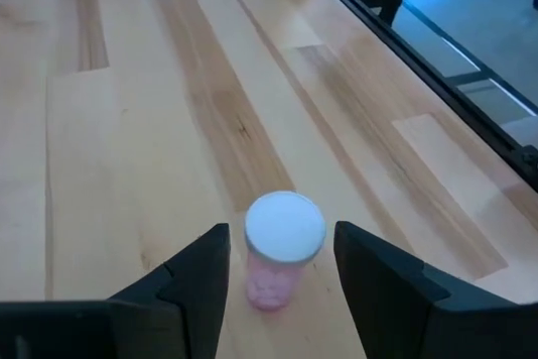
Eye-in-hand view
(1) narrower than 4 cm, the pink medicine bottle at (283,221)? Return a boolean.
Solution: True
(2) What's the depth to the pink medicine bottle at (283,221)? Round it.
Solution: ~11 cm
